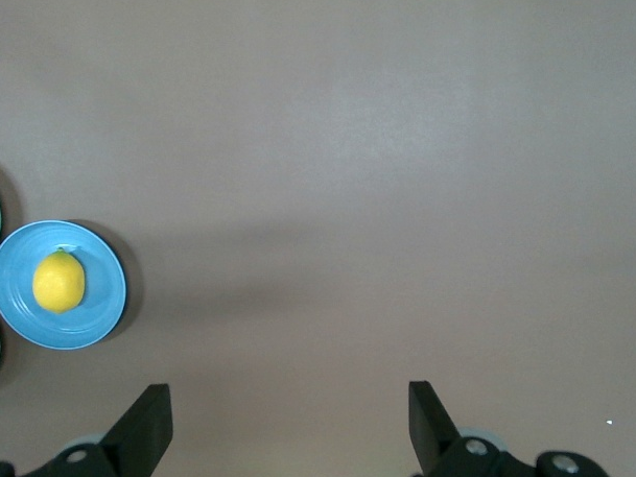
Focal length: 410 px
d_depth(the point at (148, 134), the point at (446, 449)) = 470mm
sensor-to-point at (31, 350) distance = 632mm
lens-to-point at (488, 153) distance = 589mm
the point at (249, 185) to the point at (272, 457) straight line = 449mm
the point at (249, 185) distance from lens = 594mm
